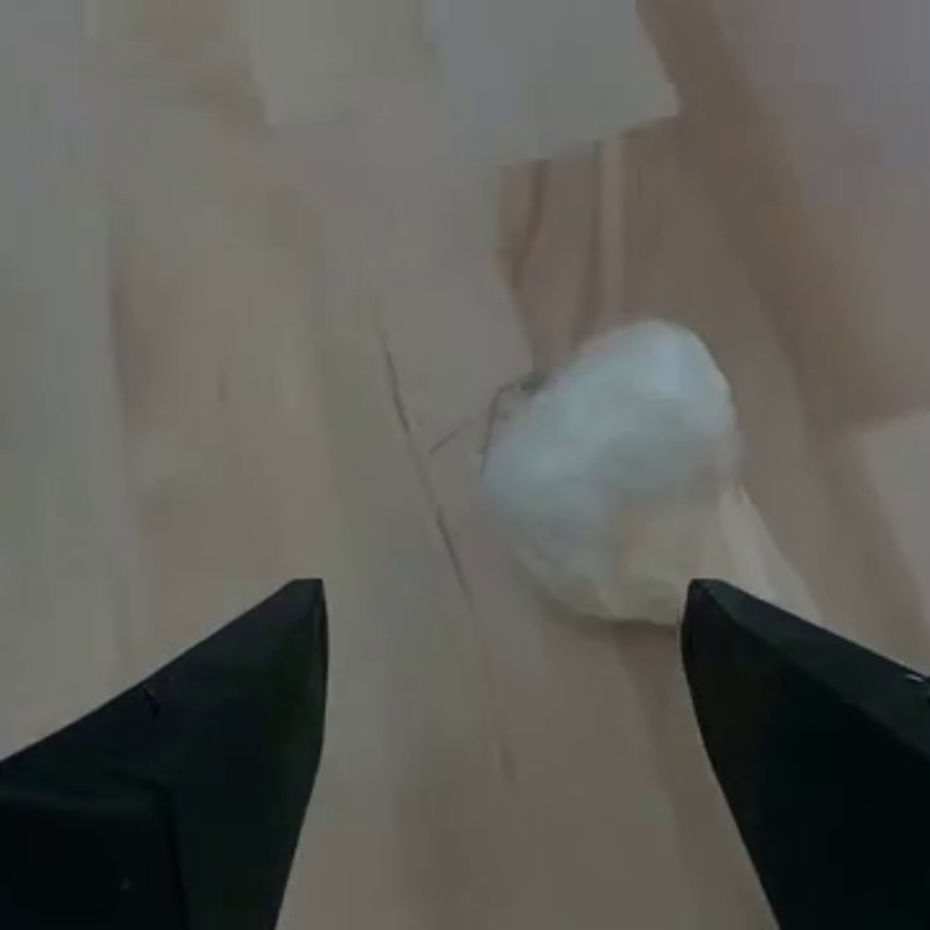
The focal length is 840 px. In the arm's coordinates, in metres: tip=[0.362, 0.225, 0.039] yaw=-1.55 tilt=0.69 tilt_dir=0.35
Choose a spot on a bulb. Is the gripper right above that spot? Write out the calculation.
Bulb: at (613, 471)
Spot straight below the gripper: (559, 642)
Offset right in the image ≈ 0.012 m
Offset up in the image ≈ 0.022 m
Image right, in the arm's axes = (cos(yaw), sin(yaw)) = (cos(-1.55), sin(-1.55)) = (0.021, -1.000)
Image up, in the arm's axes = (-sin(yaw), cos(yaw)) = (1.000, 0.021)
Move = offset right * image right + offset up * image up = 0.012 * (0.021, -1.000) + 0.022 * (1.000, 0.021) = (0.022, -0.012) m
Target = tip + move = (0.362, 0.225) + (0.022, -0.012) = (0.384, 0.213) m
Distance to move = sqrt(0.022^2 + (-0.012)^2) = 0.025 m
Lined up (within 0.02 m)? 0.025 >= 0.02, so no
